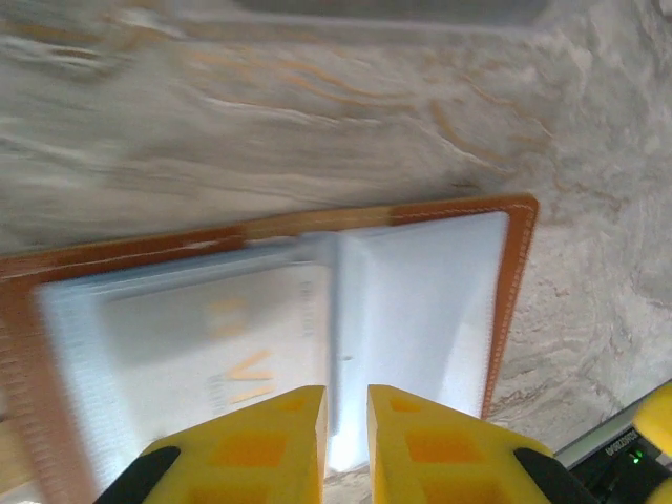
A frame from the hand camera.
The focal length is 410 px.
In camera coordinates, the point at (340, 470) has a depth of 0.171 meters.
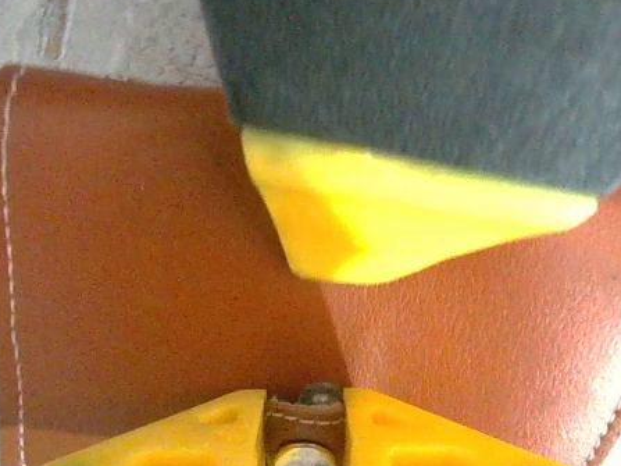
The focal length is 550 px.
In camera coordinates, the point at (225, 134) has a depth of 0.072 meters.
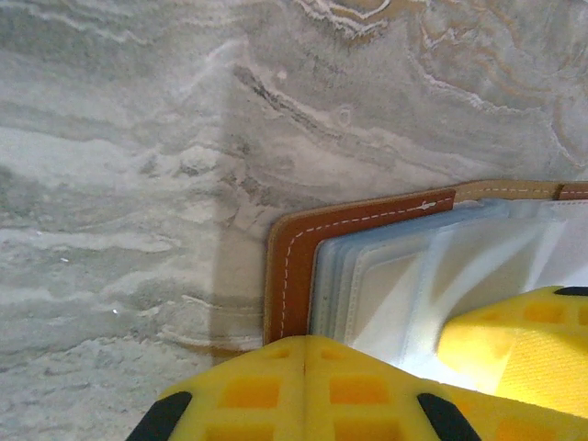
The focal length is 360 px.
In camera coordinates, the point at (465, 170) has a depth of 0.106 meters.
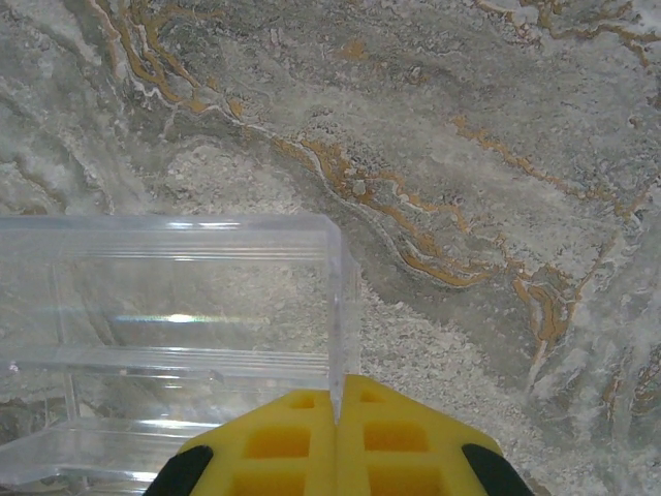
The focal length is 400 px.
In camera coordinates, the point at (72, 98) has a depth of 0.154 meters.
